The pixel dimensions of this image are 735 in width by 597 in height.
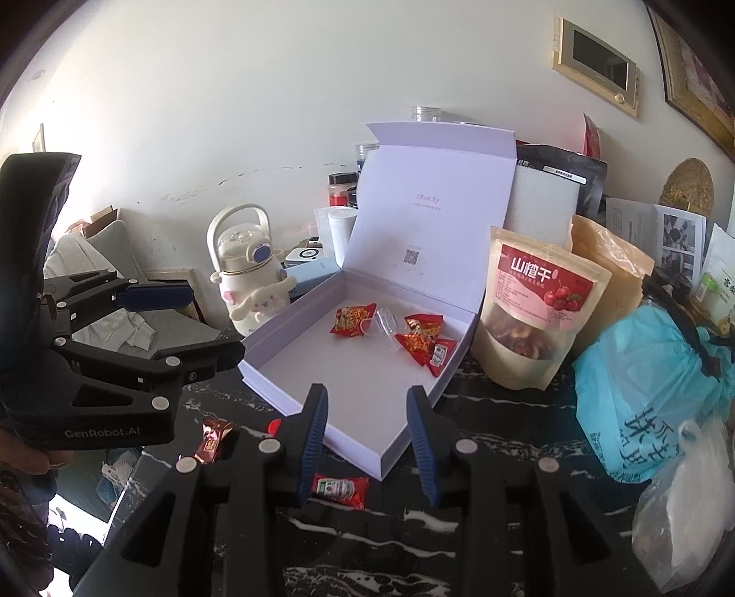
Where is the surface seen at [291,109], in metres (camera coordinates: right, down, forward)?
(-0.163, -0.456, 0.481)

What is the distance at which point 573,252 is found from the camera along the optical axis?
0.277 meters

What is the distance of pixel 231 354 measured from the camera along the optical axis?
13.1cm

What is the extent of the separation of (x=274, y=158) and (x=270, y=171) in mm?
35

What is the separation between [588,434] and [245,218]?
829 millimetres

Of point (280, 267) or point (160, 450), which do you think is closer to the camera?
point (160, 450)

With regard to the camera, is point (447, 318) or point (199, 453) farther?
point (447, 318)

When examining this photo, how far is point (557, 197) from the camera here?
277mm

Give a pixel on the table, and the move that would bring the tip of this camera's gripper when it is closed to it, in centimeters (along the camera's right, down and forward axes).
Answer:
(496,413), offset (14.9, 7.3, 15.7)

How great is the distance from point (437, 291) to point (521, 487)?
12.44 inches

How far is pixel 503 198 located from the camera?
0.308m

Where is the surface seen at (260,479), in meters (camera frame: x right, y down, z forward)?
(-0.028, 0.042, 0.062)

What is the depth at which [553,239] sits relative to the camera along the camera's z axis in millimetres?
292

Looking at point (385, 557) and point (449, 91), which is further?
point (449, 91)

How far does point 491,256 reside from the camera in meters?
0.282

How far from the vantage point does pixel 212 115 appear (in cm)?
49.8

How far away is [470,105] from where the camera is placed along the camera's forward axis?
0.405 metres

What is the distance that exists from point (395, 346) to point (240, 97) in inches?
25.94
